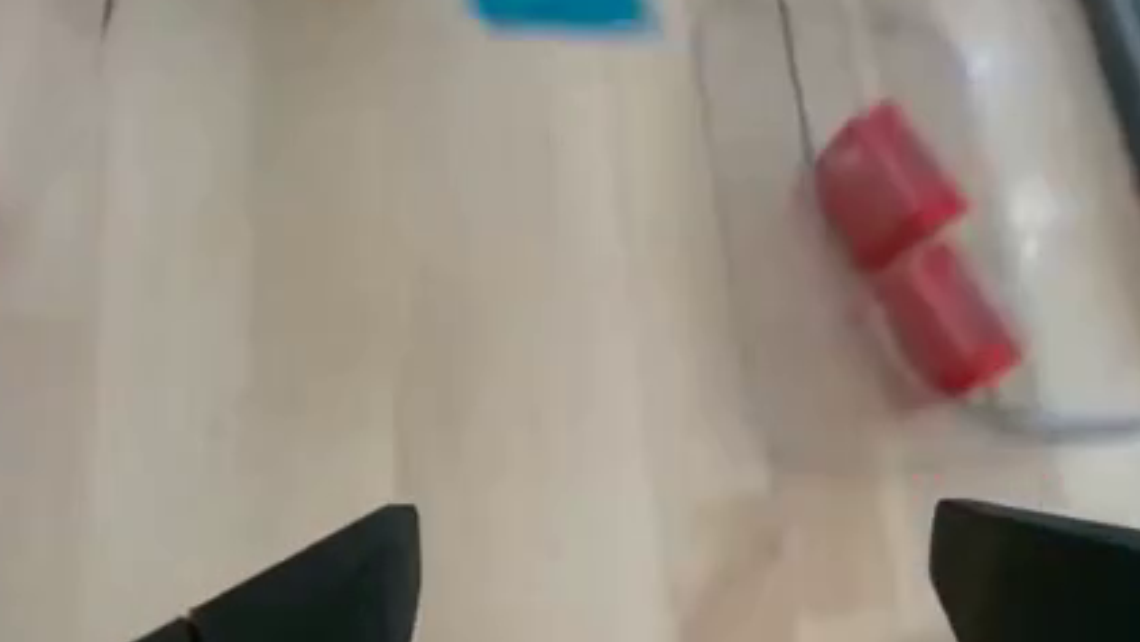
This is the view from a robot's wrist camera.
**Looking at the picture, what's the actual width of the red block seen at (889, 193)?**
4.9 cm or so.

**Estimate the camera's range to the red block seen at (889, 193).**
Its depth is about 34.9 cm.

